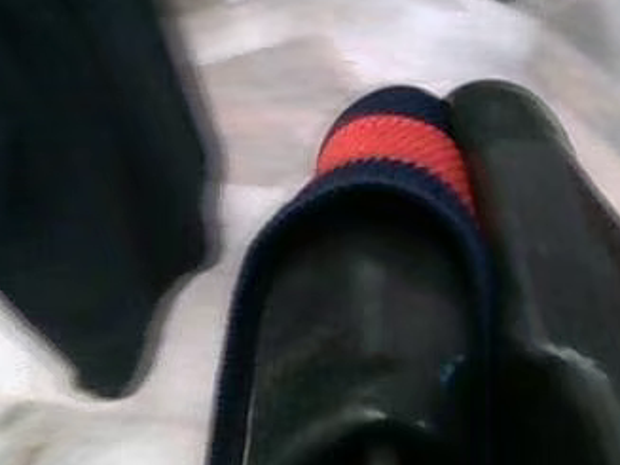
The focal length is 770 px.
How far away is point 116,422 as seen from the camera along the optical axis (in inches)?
34.09

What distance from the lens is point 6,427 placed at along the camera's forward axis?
888 millimetres

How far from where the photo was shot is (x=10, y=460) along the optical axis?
0.869m

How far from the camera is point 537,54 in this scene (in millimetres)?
1004

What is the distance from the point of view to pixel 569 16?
1.026 meters

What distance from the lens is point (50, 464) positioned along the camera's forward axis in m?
0.859
